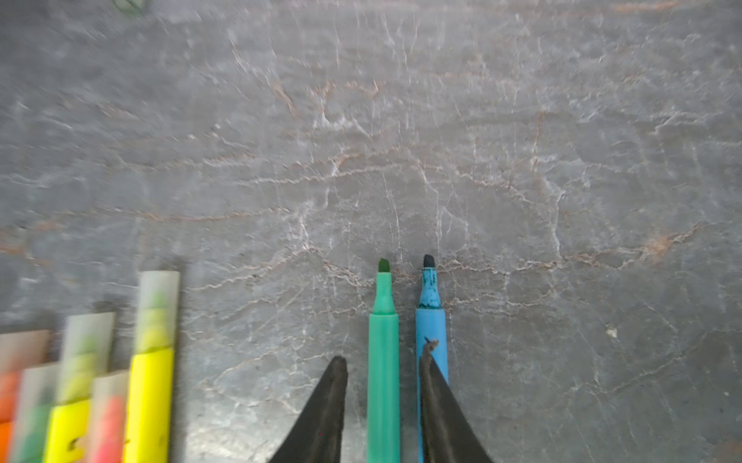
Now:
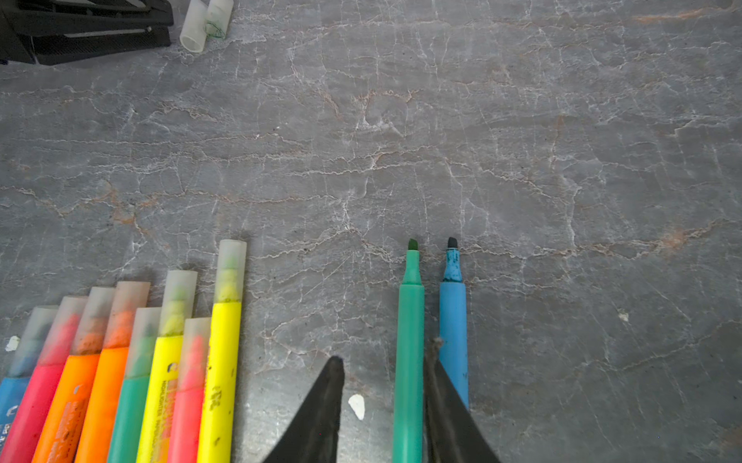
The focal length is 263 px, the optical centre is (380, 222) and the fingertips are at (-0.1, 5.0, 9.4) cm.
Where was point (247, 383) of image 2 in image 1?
[183, 449]
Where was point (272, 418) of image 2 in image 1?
out of view
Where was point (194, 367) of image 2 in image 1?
[108, 440]
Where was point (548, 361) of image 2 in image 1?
[536, 389]
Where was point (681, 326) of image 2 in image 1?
[669, 339]
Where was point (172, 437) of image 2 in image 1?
out of view
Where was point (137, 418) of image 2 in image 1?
out of view
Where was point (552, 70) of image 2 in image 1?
[531, 61]
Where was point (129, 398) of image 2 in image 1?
out of view
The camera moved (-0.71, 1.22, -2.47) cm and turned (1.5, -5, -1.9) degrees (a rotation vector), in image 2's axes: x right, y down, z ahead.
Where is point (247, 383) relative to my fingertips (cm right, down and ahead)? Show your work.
Same point in image 1: (183, 449)
Lens distortion: small
With the camera's turn undone = (183, 449) rotated by (-1.5, 5, 1.9) degrees = (206, 441)
Disparity in y = 441 - 383 = 58 px
Pixels from centre = 441 - 222 = 219 px
Depth = (focal length * move down - pixels from centre * move ahead) / disparity = (263 * 1.22 - 219 * (-2.47)) / 58 = (320.86 - (-540.93)) / 58 = 861.79 / 58 = 14.9 cm
Right of the camera ~ -7.6 cm
Down from the camera ~ 8.6 cm
Offset = (right, down, depth) - fingertips = (-7.6, 8.6, 14.9) - (-0.1, 5.0, 9.4) = (-7.5, 3.6, 5.5) cm
If I closed now, would that point be between the fingertips? no
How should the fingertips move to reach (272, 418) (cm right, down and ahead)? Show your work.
Same point in image 1: out of view, so can't triangulate
Depth ~ 14.8 cm
Right of the camera ~ -6.1 cm
Down from the camera ~ 10.4 cm
Offset = (right, down, depth) - fingertips = (-6.1, 10.4, 14.8) - (-0.1, 5.0, 9.4) = (-6.0, 5.4, 5.4) cm
If I closed now, would that point be between the fingertips? no
